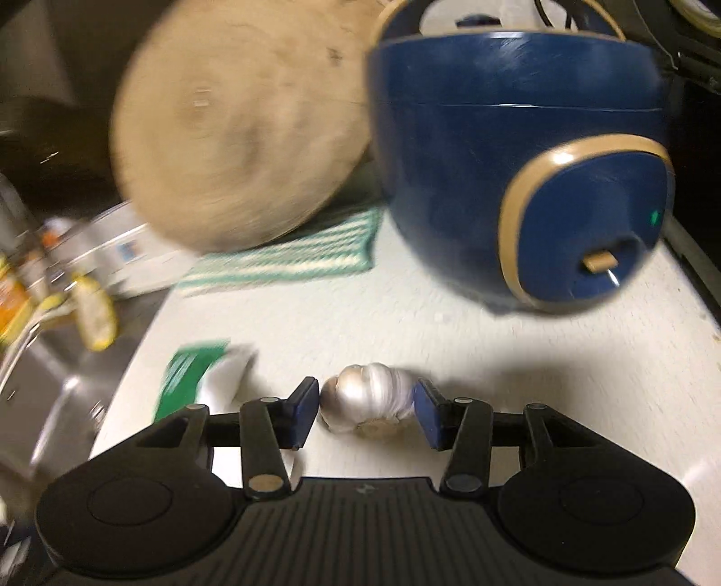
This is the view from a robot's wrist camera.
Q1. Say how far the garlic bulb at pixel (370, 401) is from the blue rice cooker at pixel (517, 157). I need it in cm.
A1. 11.8

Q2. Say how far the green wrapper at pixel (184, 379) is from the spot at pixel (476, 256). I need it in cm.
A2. 20.5

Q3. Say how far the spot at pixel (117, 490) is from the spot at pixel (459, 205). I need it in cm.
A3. 16.9

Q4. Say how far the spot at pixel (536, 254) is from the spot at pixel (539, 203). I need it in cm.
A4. 2.7

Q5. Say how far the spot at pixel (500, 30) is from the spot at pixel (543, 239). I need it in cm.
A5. 9.5

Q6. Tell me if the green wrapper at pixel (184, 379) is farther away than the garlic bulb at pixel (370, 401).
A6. Yes.

